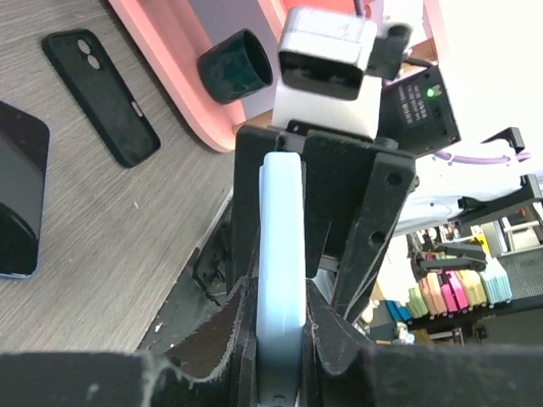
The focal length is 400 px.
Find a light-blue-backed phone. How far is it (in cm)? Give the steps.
Position in the image: (280, 282)
Endpoints: (257, 304), (304, 305)
Apparent size = √((304 - 257)² + (305 - 304)²) = 47 px
Physical size ≈ 1.2 cm
Depth = focal length × physical size / apparent size = 400 × 1.2 / 47 = 10.2 cm
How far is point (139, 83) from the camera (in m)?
0.512
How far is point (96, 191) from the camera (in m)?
0.402
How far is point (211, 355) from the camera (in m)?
0.074
